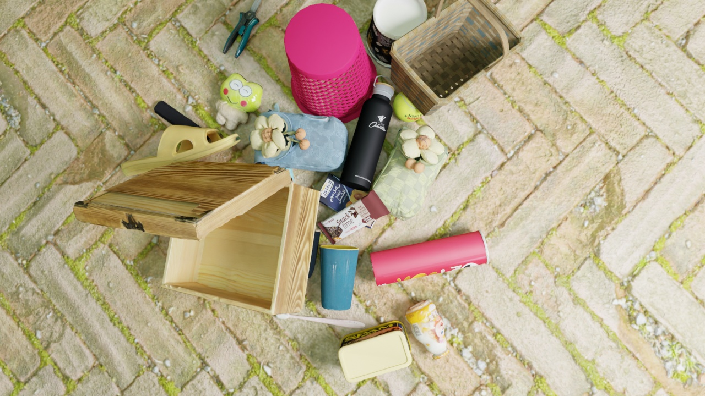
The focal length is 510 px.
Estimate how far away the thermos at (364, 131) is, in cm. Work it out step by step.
Edge pixels: (384, 82), (353, 189)
True span across the line of sight ≈ 21.8 cm
Apparent span = √((384 − 353)² + (189 − 82)²) = 111 px
Distance = focal length × true span / apparent span = 510 × 21.8 / 111 = 100.2 cm
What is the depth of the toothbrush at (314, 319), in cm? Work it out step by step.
Edge pixels: (275, 316), (365, 325)
True span across the line of sight ≈ 18.3 cm
Apparent span = √((365 − 275)² + (325 − 316)²) = 90 px
Distance = focal length × true span / apparent span = 510 × 18.3 / 90 = 103.7 cm
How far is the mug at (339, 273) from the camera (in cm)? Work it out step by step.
Edge pixels: (339, 245), (339, 310)
True span across the line of sight ≈ 13.0 cm
Apparent span = 310 − 245 = 65 px
Distance = focal length × true span / apparent span = 510 × 13.0 / 65 = 102.0 cm
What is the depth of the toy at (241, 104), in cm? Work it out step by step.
Edge pixels: (254, 82), (228, 130)
True span across the line of sight ≈ 11.4 cm
Apparent span = √((254 − 228)² + (130 − 82)²) = 55 px
Distance = focal length × true span / apparent span = 510 × 11.4 / 55 = 105.7 cm
